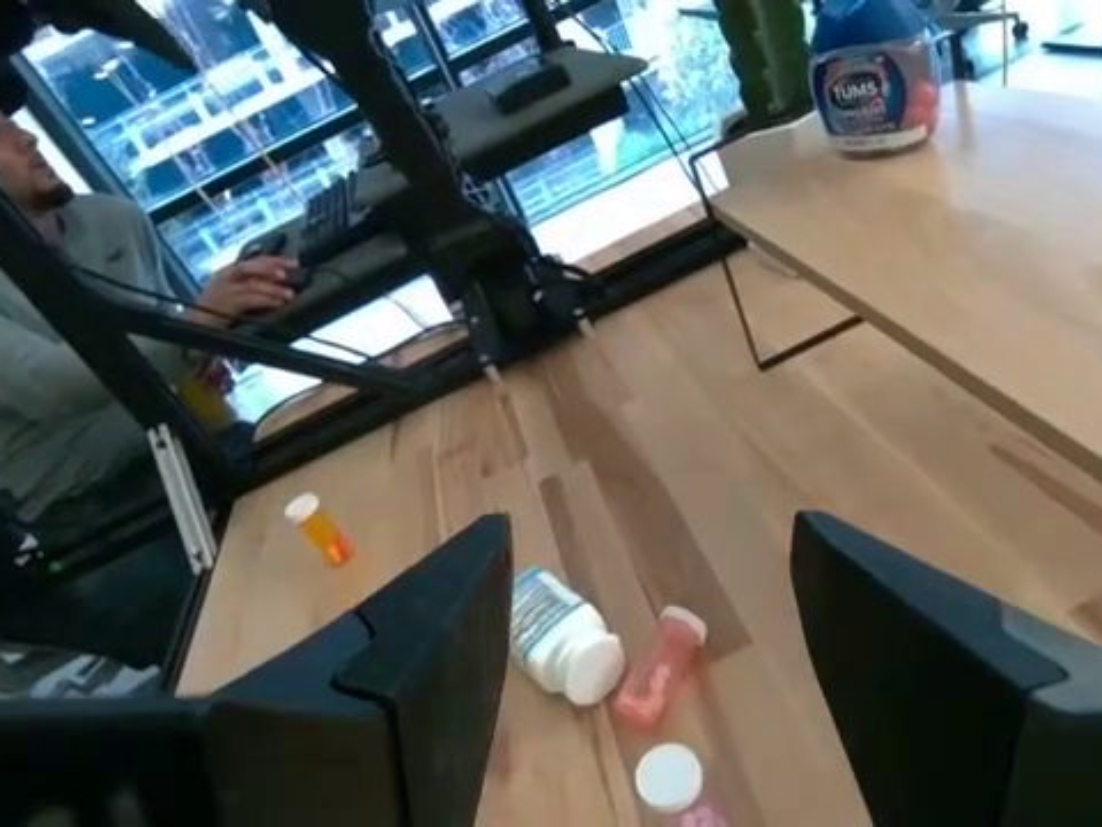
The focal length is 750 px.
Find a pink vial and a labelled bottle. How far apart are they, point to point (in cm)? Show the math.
Pink vial: at (657, 676), depth ≈ 40.1 cm
Labelled bottle: at (565, 644), depth ≈ 40.1 cm
Gap across the image ≈ 5.2 cm
Depth gap = 40.1 - 40.1 = 0.0 cm
Distance = √(gap across the image² + depth gap²) = √(5.2² + 0.0²) = 5.2 cm
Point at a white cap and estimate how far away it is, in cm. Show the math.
Pixel: (666, 773)
Opposite edges: (637, 778), (701, 778)
Apparent size = 701 - 637 = 64 px
Actual size ≈ 2.6 cm
Depth = focal length × actual size / apparent size = 750 × 2.6 / 64 = 30.5 cm
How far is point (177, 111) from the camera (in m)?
3.145
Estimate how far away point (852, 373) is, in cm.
55.4
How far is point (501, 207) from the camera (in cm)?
72.7
